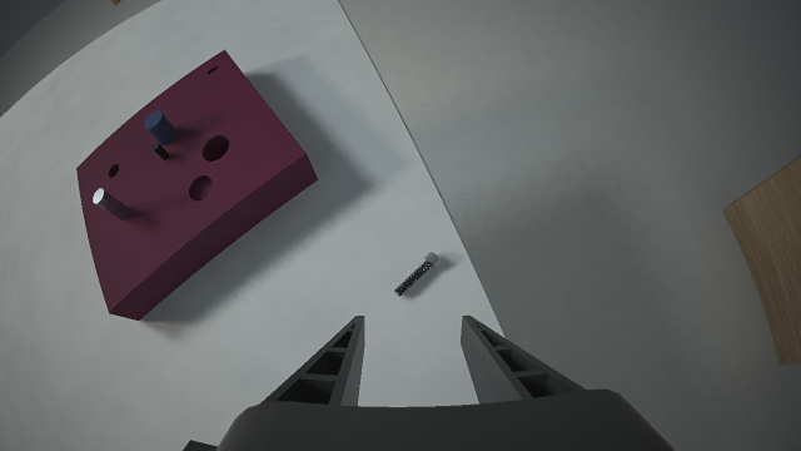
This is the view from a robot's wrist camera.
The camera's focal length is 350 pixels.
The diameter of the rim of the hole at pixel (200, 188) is 1.9 cm.
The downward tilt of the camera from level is 69°.
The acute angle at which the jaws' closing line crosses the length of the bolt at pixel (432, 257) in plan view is 44°.
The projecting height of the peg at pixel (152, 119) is 2.3 cm.
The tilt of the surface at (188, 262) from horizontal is 90°.
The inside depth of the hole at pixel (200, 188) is 0.6 cm.
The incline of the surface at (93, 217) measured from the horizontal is 0°.
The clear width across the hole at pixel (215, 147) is 2.2 cm.
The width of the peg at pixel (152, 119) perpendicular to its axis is 1.7 cm.
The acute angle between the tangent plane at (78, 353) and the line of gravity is 90°.
